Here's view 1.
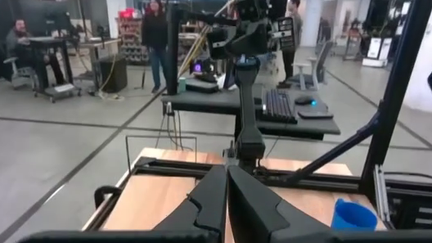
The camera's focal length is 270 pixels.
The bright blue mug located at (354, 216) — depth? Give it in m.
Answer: 0.58 metres.
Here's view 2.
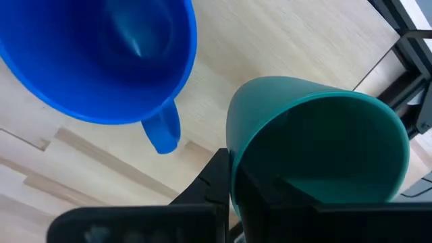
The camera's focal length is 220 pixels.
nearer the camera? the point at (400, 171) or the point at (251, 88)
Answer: The point at (400, 171).
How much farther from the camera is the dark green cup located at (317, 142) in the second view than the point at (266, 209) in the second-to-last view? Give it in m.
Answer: 0.08 metres.
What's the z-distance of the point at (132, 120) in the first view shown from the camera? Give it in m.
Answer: 3.19 metres.
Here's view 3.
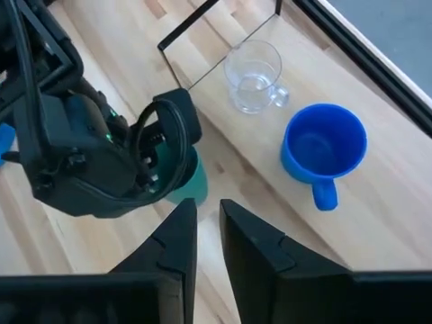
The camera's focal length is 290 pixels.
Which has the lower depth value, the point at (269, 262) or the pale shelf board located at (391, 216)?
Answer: The point at (269, 262).
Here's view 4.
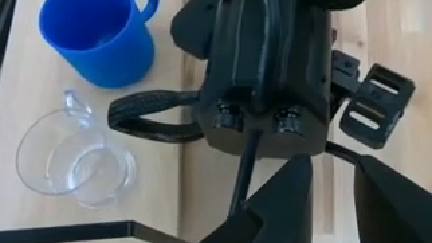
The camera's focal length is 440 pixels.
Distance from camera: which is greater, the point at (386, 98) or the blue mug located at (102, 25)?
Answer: The blue mug located at (102, 25).
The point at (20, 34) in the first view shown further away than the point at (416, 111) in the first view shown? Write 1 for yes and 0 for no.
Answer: 1
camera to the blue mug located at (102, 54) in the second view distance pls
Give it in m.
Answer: 0.17 metres.
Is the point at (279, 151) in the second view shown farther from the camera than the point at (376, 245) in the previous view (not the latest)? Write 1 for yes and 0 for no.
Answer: 0
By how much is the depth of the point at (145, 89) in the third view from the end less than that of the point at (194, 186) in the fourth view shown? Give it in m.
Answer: 0.35 metres.
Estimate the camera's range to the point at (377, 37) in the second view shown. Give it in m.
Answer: 0.21 metres.
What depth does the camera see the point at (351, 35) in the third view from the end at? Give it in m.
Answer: 0.20 metres.
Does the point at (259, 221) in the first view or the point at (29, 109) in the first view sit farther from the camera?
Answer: The point at (29, 109) in the first view.
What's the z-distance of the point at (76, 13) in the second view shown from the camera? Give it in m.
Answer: 0.14 metres.
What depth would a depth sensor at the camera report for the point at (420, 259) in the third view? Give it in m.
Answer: 0.39 metres.
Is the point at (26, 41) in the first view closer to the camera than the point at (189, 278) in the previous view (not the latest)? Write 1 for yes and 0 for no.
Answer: 0
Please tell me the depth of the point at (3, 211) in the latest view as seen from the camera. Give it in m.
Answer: 0.46 metres.
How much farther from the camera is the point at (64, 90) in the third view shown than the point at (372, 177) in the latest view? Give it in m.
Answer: 0.10 metres.
